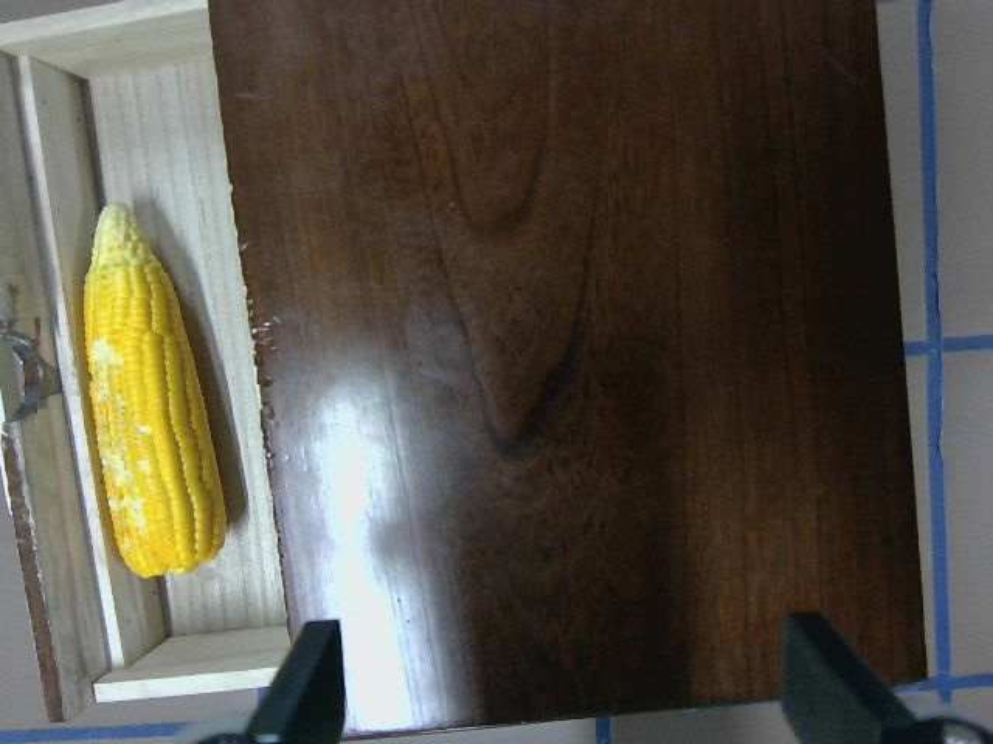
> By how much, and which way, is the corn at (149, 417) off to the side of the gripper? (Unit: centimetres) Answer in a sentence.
In the left-right direction, the corn at (149, 417) is displaced from the claw by 20.4 cm left.
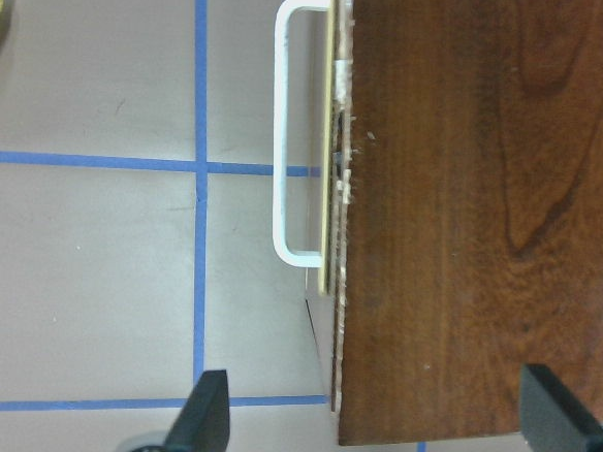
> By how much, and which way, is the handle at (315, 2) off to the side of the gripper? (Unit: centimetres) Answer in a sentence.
In the left-right direction, the handle at (315, 2) is displaced from the claw by 2.4 cm left.
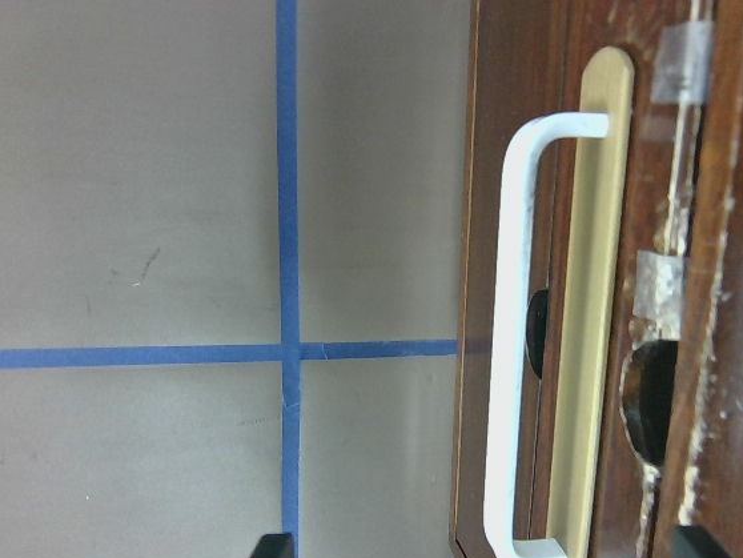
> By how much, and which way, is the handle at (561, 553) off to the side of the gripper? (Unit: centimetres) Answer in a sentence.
In the left-right direction, the handle at (561, 553) is displaced from the claw by 3.7 cm right.
